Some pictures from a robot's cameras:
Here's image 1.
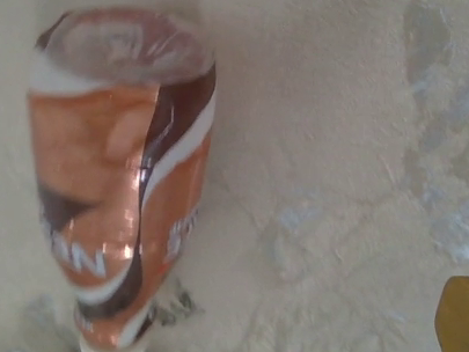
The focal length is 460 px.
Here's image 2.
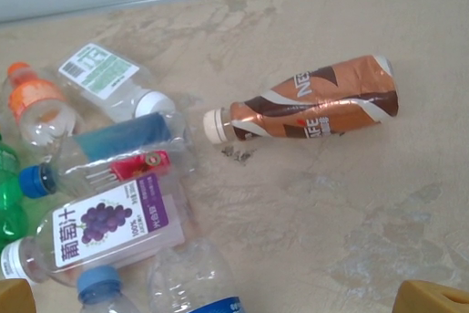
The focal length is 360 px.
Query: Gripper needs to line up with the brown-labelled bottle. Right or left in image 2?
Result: right
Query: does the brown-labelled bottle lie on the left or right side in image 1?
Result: left
